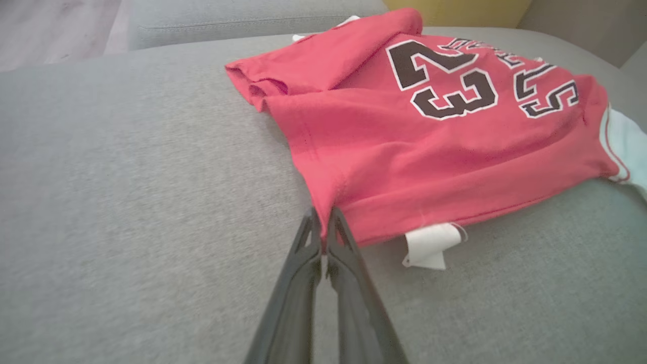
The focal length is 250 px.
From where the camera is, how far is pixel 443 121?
193mm

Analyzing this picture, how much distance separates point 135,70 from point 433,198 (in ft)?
1.000

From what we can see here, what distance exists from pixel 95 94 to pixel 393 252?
0.934ft

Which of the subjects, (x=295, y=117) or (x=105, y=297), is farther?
(x=295, y=117)

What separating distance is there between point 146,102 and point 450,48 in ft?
0.937

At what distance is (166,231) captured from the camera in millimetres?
143

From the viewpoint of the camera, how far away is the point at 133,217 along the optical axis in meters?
0.145

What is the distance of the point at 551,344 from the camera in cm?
13.7

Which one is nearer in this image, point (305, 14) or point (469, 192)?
point (469, 192)

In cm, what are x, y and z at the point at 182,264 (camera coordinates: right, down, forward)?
(-7.7, 3.9, 13.3)

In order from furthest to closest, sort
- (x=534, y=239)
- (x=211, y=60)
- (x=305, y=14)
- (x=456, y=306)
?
1. (x=305, y=14)
2. (x=211, y=60)
3. (x=534, y=239)
4. (x=456, y=306)

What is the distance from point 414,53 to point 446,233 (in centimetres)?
18.7

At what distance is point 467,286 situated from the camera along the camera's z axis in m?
0.146

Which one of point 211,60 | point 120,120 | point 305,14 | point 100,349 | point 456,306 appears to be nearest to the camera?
point 100,349

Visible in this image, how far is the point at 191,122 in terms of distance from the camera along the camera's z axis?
19.5 centimetres

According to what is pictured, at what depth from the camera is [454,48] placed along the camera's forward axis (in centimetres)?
24.0

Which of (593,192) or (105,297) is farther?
(593,192)

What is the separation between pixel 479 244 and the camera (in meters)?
0.161

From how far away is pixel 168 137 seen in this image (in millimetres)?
184

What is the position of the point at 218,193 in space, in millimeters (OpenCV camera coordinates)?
(-68, 0, 160)

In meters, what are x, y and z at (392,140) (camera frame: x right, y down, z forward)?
(0.051, -0.038, 0.181)

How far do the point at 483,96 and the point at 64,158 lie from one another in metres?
0.339

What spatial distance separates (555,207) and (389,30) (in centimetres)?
21.2
